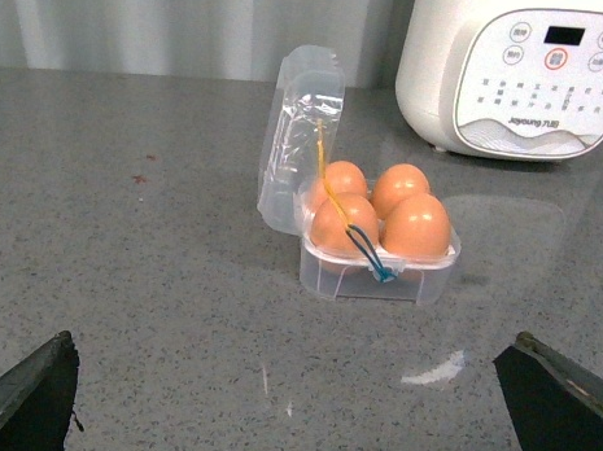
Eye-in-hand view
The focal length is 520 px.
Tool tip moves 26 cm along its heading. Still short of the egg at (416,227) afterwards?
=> no
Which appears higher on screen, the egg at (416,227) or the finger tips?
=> the egg at (416,227)
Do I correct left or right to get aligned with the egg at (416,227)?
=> right
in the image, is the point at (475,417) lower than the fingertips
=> yes
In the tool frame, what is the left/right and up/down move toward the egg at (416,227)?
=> 9.7 cm to the right, then 7.9 cm down
